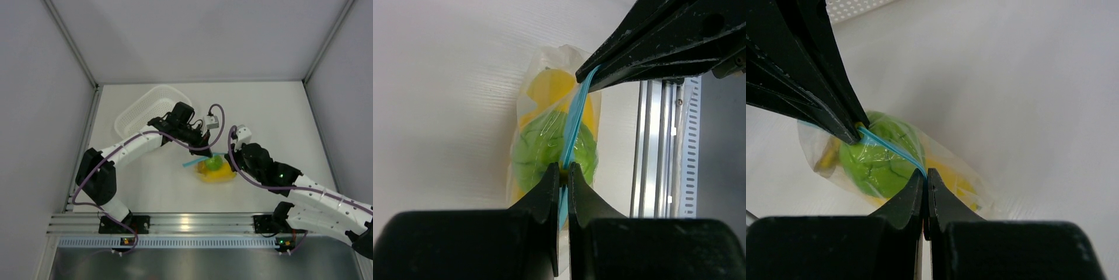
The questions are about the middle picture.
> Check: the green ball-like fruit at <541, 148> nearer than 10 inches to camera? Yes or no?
Yes
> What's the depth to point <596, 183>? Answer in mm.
Approximately 334 millimetres
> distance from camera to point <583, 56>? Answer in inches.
Approximately 13.0 inches
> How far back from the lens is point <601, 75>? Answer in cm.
Approximately 13.7 centimetres
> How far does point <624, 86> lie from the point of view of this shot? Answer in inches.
Approximately 14.3 inches
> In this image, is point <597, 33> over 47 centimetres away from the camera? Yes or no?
No
